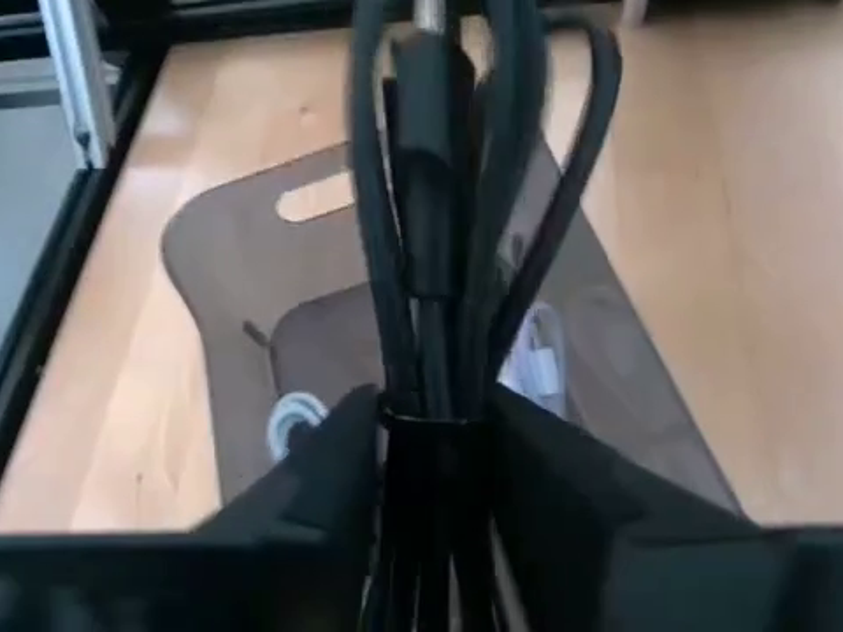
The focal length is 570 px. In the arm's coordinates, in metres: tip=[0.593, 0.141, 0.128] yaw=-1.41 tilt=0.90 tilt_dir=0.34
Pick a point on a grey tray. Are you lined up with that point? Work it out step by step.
Grey tray: pixel (234, 264)
Going straight down, the gripper lands at: (438, 415)
Gap right in the picture ≈ -0.089 m
Gap up in the picture ≈ 0.096 m
Picture right, in the arm's axes = (cos(yaw), sin(yaw)) = (cos(-1.41), sin(-1.41)) = (0.160, -0.987)
Picture up, in the arm's axes = (-sin(yaw), cos(yaw)) = (0.987, 0.160)
Move = gap right × picture right + gap up × picture up = -0.089 × (0.160, -0.987) + 0.096 × (0.987, 0.160) = (0.081, 0.103) m
Target = tip + move = (0.593, 0.141) + (0.081, 0.103) = (0.674, 0.244) m
Distance to move = √(0.081² + 0.103²) = 0.131 m
Lined up (within 0.02 m)? 0.131 ≥ 0.02, so no
